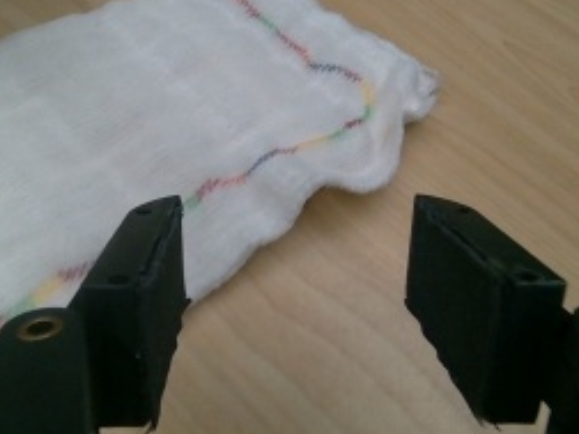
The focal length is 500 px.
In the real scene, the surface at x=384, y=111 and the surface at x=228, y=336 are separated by 11cm, point to point.
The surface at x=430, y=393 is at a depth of 17cm.
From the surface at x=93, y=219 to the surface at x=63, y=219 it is 1cm.
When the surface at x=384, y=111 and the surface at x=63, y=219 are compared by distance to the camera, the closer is the surface at x=63, y=219.
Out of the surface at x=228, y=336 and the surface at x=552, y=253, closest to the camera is the surface at x=228, y=336.
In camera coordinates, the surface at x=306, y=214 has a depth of 19cm.
